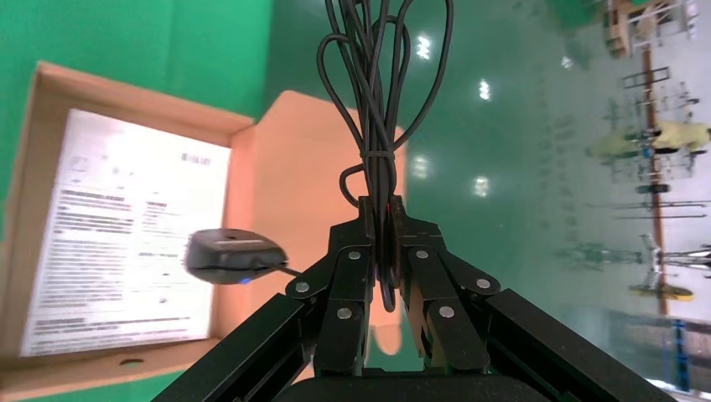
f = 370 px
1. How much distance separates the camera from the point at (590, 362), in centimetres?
Depth: 7.5 centimetres.
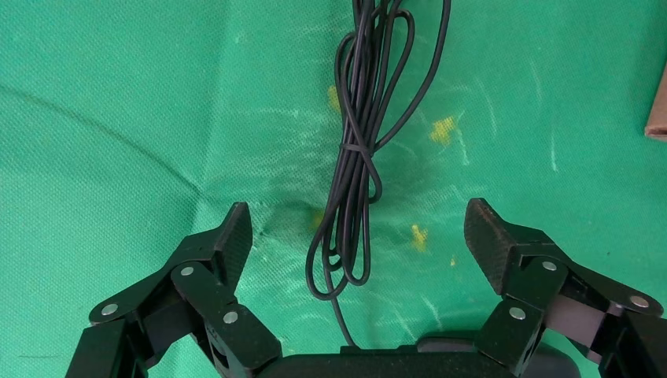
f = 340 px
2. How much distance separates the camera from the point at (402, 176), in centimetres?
Depth: 17.3 centimetres.
